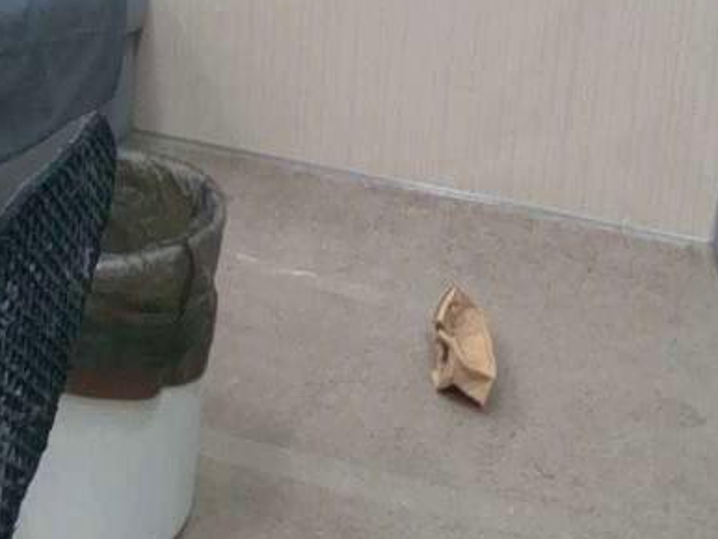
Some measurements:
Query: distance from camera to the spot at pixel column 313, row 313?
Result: 133.6 cm
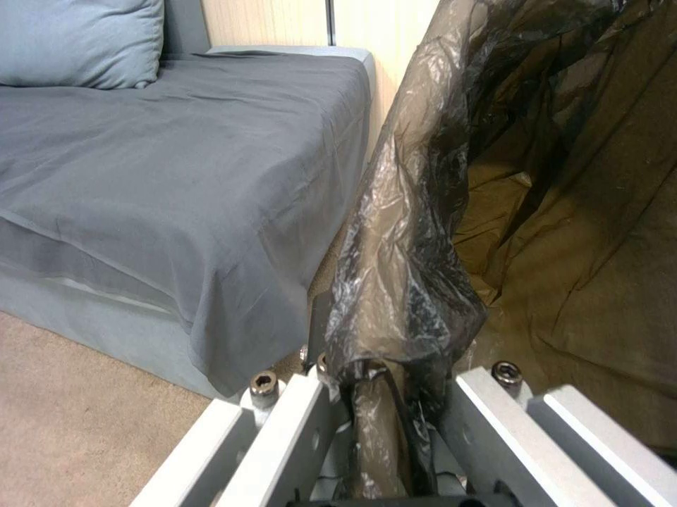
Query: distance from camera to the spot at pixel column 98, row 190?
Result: 48.8 cm
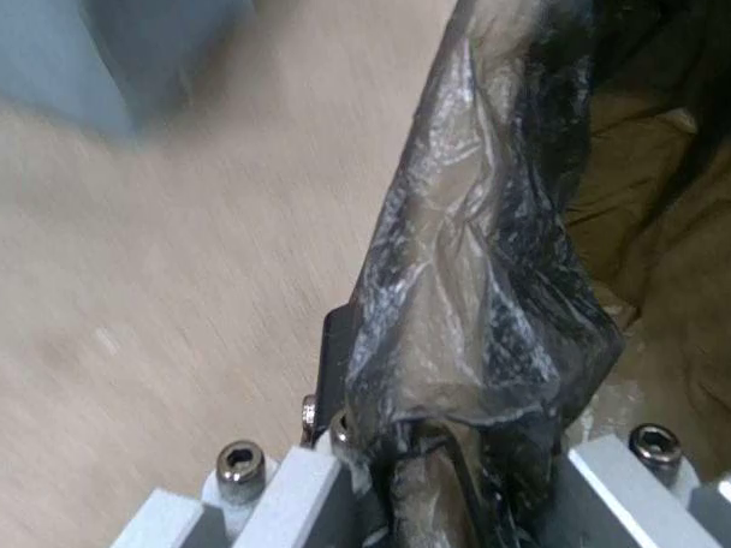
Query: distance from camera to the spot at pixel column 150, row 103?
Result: 63.3 cm
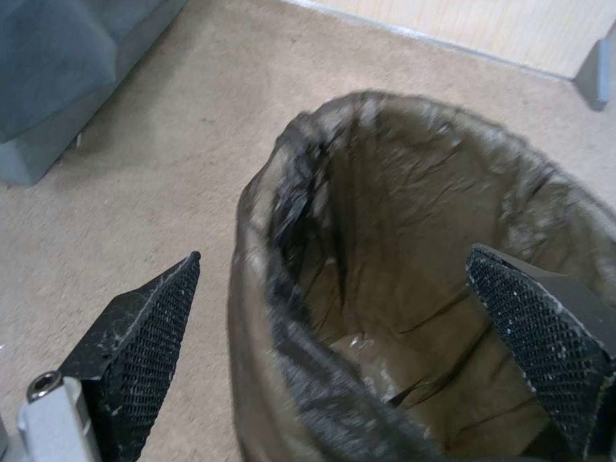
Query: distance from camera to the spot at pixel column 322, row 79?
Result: 77.5 cm
